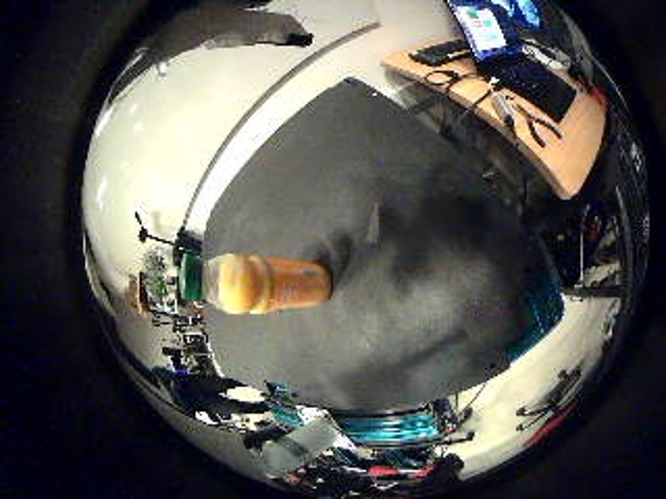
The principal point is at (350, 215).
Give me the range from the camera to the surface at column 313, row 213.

about 0.317m

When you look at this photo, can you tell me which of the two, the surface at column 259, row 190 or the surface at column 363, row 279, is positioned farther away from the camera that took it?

the surface at column 259, row 190

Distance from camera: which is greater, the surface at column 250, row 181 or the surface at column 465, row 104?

the surface at column 250, row 181

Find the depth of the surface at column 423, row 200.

about 0.224m

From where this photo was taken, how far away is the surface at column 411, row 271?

about 0.198m

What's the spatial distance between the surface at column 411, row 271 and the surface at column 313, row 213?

about 0.214m

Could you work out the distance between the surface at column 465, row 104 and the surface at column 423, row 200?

about 0.289m

